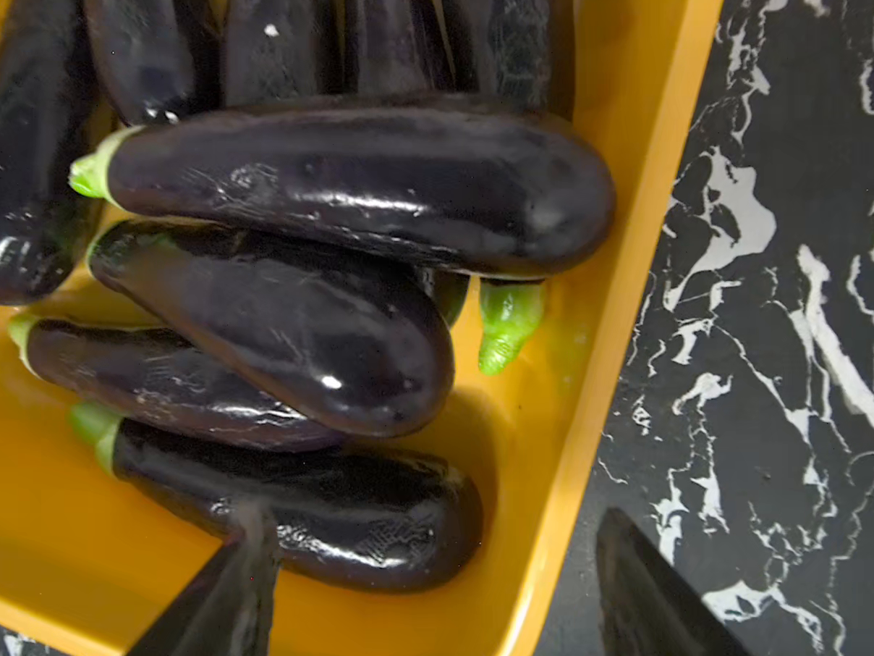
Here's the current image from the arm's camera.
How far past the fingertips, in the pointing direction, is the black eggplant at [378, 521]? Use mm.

44 mm ahead.

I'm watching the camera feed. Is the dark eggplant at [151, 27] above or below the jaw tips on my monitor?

The dark eggplant at [151, 27] appears above the jaw tips in the picture.

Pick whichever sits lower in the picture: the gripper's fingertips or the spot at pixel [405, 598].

In the picture, the spot at pixel [405, 598] appears lower than the gripper's fingertips.

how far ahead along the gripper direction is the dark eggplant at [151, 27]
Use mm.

117 mm.

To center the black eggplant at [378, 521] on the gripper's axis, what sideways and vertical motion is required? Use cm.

It's 2.0 cm to the left and 5.6 cm down in the gripper's frame.

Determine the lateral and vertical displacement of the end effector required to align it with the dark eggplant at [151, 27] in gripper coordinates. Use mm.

To center the dark eggplant at [151, 27] on the tool axis, the gripper moves 99 mm to the left and 80 mm up.

